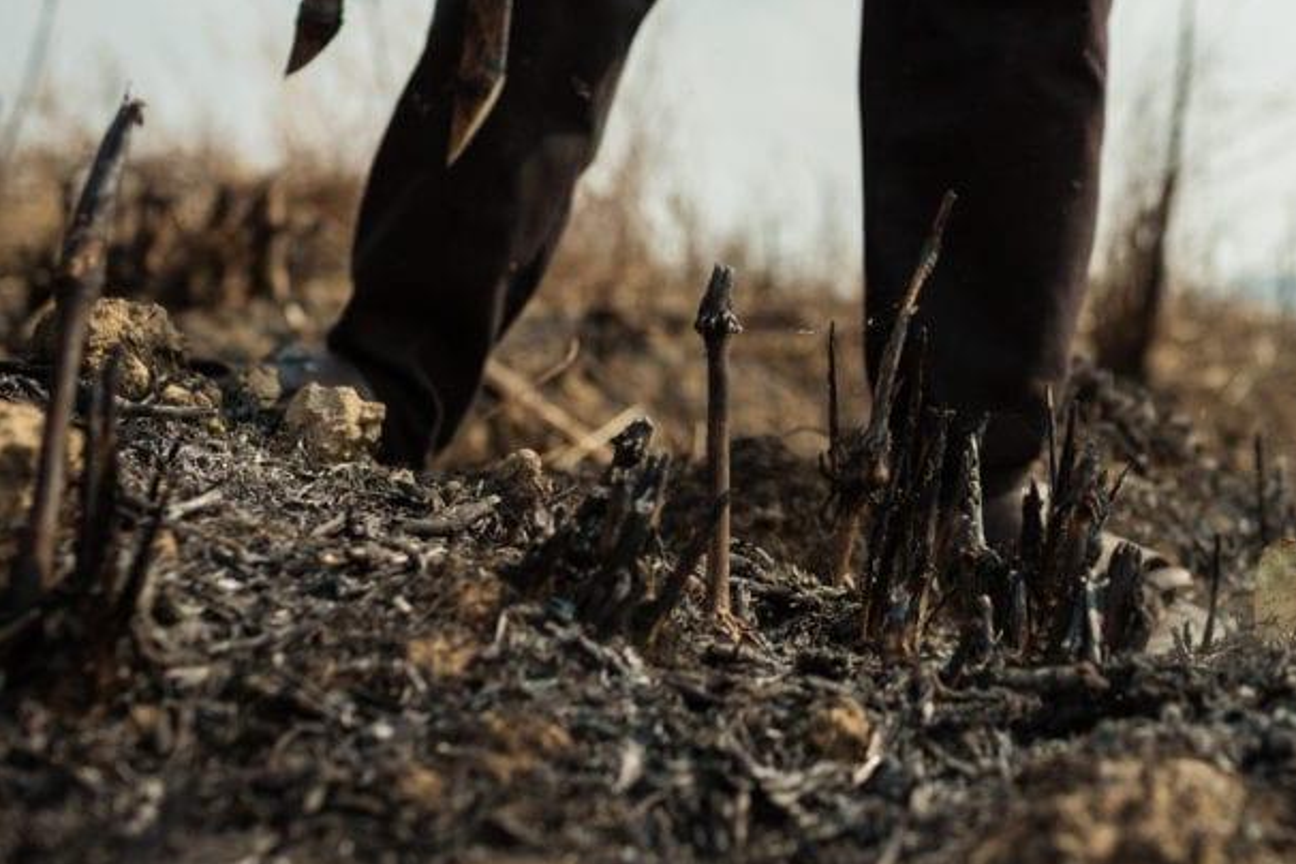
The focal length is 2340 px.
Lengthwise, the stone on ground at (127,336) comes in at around twelve centimetres.
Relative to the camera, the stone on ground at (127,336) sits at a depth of one hundred ninety-one centimetres.
